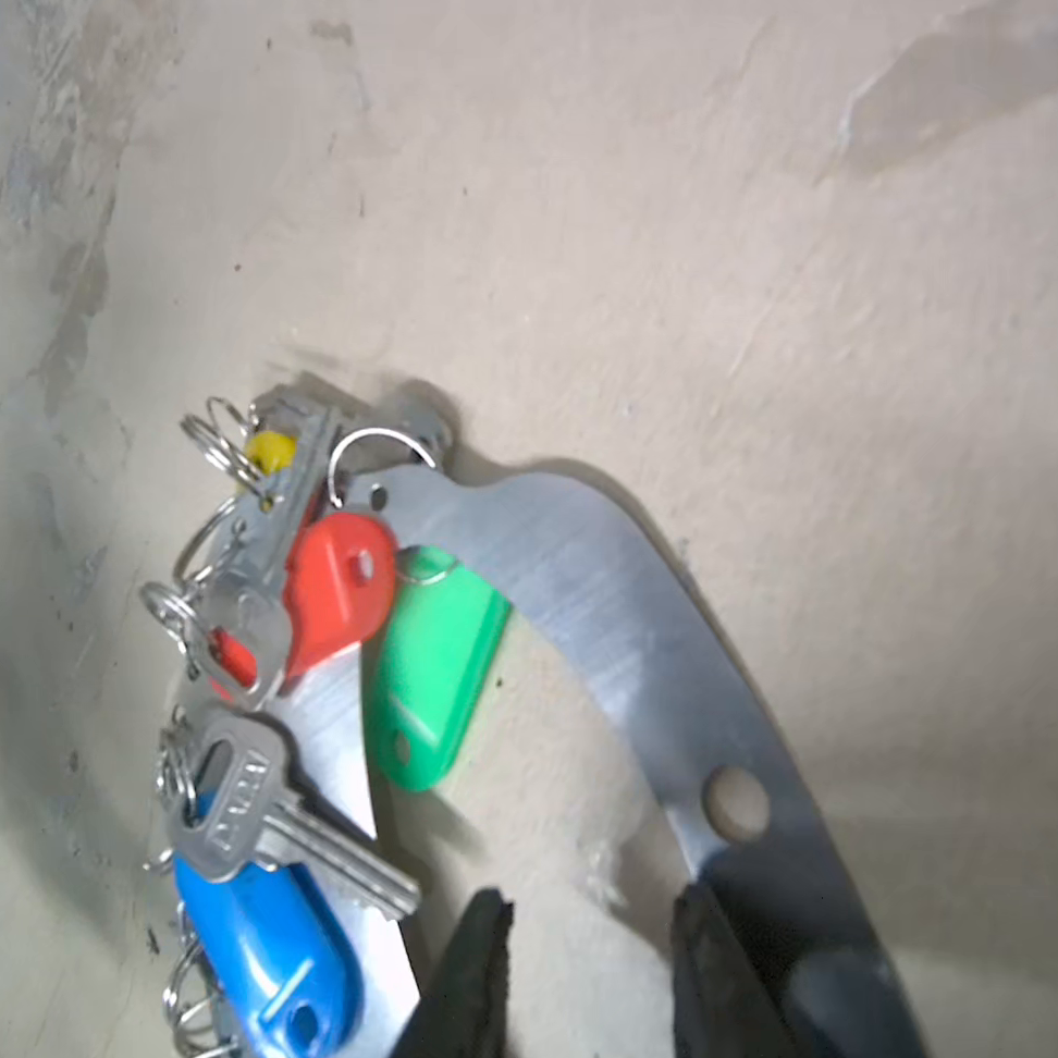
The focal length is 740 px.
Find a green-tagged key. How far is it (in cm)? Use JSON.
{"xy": [447, 616], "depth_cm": 12.3}
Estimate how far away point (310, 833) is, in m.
0.12
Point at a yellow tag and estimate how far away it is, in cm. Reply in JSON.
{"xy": [273, 448], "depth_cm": 14.6}
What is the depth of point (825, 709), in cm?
9.0
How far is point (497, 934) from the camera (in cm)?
8.5
